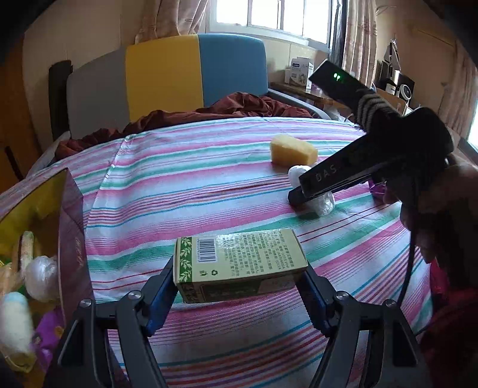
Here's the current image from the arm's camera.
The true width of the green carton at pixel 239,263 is thirty-seven millimetres.
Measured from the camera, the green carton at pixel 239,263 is ninety millimetres away.
